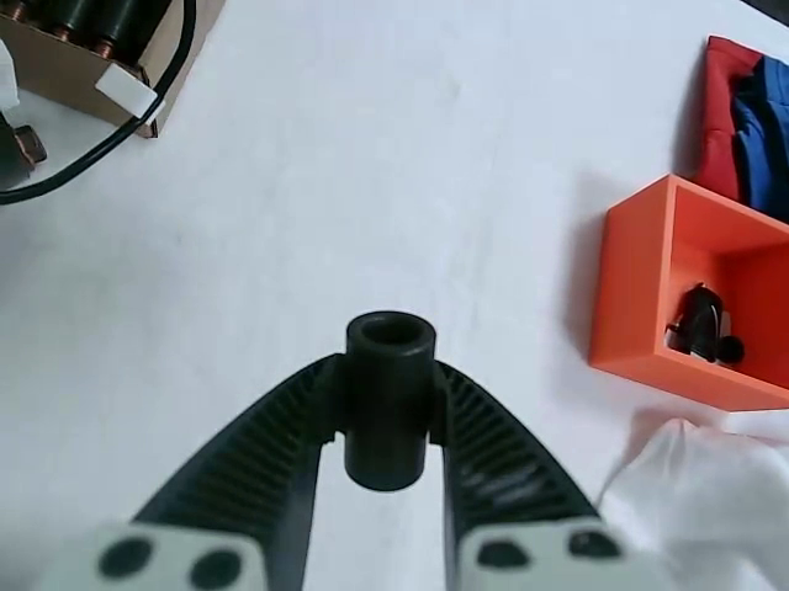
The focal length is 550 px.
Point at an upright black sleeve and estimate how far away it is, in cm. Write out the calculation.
Location: (387, 413)
Endpoints: (385, 490), (392, 312)
Size in pixels = √((392 − 385)² + (490 − 312)²) = 178 px
True size ≈ 4.2 cm
Distance = focal length × true size / size in pixels = 550 × 4.2 / 178 = 13.0 cm
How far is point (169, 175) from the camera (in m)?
0.264
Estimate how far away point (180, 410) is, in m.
0.240
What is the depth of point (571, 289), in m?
0.314
